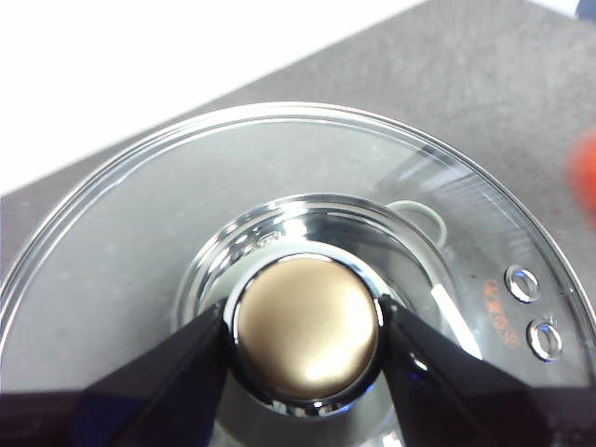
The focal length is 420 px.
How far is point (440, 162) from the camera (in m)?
0.188
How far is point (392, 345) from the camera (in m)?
0.109
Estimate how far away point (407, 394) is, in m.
0.101
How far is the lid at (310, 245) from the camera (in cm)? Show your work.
Actual size ~ 20.5 cm
Edges: (26, 248), (553, 243)
Apparent size = sqrt((553 - 26)**2 + (248 - 243)**2) = 527 px
Distance = focal length * actual size / apparent size = 420 * 20.5 / 527 = 16.3 cm
